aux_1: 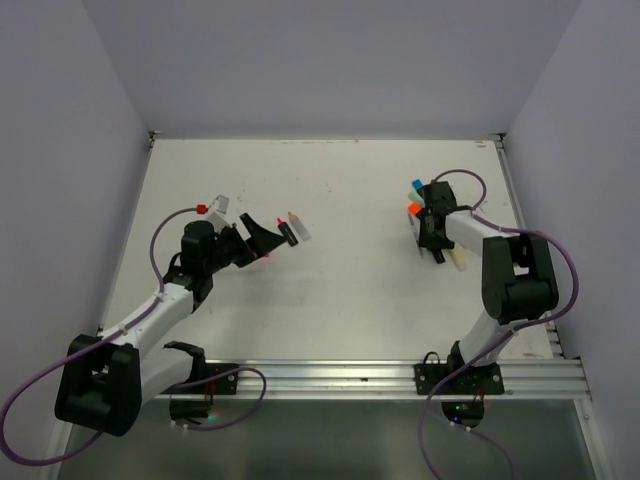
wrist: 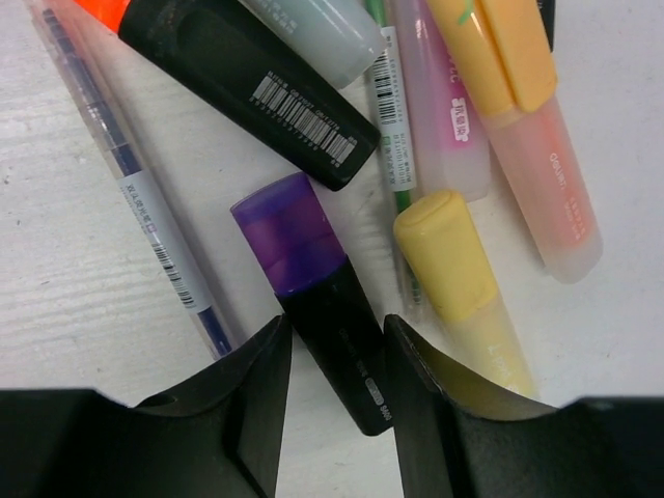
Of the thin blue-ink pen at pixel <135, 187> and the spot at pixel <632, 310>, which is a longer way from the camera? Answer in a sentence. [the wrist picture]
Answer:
Given the thin blue-ink pen at pixel <135, 187> and the spot at pixel <632, 310>, the farther one from the lens is the spot at pixel <632, 310>.
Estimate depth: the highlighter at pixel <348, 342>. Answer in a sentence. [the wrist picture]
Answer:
The highlighter at pixel <348, 342> sits 0.138m from the camera.
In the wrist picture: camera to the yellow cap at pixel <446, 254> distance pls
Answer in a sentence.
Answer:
Relative to the camera, the yellow cap at pixel <446, 254> sits at a depth of 0.127m.
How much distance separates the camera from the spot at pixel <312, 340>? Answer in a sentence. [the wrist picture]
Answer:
The spot at pixel <312, 340> lies at roughly 0.138m from the camera.
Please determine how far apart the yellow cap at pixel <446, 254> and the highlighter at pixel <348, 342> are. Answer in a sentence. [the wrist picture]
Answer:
Taking depth into account, the yellow cap at pixel <446, 254> and the highlighter at pixel <348, 342> are 0.044m apart.
